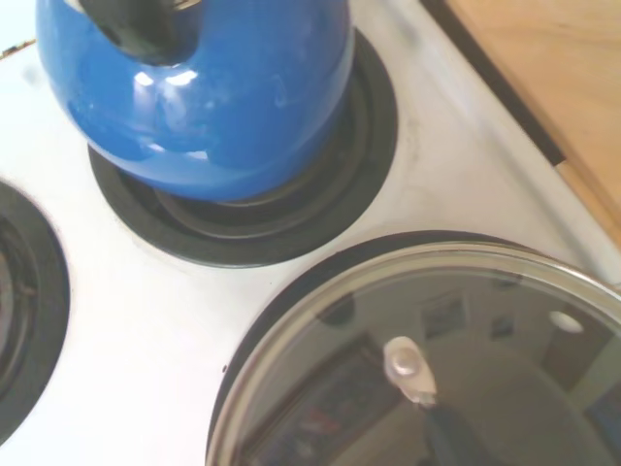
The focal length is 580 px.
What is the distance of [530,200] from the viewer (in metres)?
0.321

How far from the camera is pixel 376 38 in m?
0.354

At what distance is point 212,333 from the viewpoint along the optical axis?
0.303 metres

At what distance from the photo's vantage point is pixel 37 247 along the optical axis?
31.7 cm

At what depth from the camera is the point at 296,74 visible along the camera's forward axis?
9.87 inches

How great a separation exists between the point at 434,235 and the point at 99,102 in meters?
0.177

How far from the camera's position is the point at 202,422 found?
291 millimetres

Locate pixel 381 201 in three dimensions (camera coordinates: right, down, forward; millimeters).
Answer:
(35, -19, 323)

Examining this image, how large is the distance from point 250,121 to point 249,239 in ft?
0.269

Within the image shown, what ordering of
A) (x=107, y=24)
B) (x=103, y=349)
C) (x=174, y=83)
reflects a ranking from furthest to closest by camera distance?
1. (x=103, y=349)
2. (x=174, y=83)
3. (x=107, y=24)

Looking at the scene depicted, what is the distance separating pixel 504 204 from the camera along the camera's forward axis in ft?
1.055

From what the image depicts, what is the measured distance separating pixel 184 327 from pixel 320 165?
0.376 ft

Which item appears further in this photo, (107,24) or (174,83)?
(174,83)

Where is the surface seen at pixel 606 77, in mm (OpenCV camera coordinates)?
(166, -92, 338)

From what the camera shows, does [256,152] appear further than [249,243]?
No

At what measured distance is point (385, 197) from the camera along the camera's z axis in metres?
0.324

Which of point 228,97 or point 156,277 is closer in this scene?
point 228,97

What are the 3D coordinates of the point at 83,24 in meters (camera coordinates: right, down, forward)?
(-0.091, -0.082, 0.227)

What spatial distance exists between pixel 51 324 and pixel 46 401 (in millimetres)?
38

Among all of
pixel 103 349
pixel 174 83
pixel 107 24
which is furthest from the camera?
pixel 103 349

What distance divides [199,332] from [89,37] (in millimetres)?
151

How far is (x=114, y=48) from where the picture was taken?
224mm

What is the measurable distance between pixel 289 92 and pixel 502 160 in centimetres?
14.0
